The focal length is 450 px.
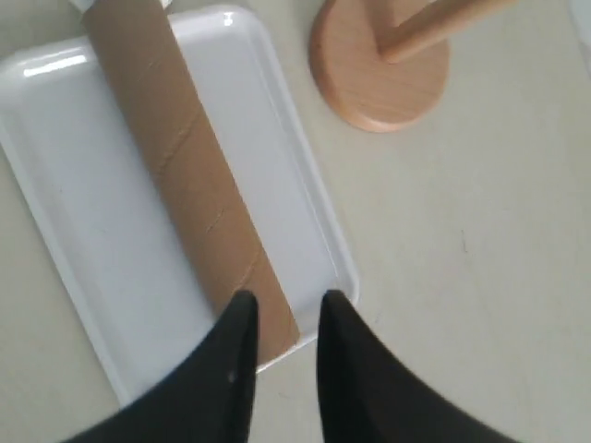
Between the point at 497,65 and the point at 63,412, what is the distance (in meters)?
0.475

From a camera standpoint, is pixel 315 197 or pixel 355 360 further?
pixel 315 197

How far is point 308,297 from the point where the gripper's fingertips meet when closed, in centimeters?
25.5

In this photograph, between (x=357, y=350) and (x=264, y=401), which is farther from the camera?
(x=264, y=401)

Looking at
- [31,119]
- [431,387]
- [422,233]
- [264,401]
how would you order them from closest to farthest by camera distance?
[431,387] < [31,119] < [264,401] < [422,233]

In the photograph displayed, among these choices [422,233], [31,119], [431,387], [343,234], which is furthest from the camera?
[422,233]

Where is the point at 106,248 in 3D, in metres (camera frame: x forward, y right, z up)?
(0.314, -0.129, -0.032)

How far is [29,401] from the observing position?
29.4 cm

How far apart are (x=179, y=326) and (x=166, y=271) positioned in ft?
0.133

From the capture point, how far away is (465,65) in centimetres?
44.2

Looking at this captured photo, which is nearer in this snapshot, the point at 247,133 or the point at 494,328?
the point at 247,133

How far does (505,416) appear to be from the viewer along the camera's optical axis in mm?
440

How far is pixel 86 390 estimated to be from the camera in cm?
30.6

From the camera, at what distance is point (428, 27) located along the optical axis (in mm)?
323

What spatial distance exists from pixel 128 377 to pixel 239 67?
23.8 cm

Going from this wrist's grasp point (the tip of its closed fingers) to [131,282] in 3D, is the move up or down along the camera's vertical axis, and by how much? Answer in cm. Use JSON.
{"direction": "down", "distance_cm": 2.4}

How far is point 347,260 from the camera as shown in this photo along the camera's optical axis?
0.382 m

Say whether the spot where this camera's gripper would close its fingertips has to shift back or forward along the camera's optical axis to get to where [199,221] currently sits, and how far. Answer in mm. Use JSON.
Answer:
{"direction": "forward", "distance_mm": 170}

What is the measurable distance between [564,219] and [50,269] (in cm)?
48.5

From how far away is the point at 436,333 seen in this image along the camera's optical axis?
0.417 meters

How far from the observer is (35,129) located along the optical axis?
299 millimetres

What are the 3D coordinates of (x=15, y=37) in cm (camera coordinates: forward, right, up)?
(29.5, -17.9, 10.6)

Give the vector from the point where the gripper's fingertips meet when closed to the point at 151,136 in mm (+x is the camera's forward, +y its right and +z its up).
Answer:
(168, -89, 74)

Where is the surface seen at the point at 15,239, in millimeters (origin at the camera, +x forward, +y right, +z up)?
(294, -179, -23)

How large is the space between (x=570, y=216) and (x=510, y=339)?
0.496 feet

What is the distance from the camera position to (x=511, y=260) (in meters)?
0.456

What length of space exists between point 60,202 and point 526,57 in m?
0.455
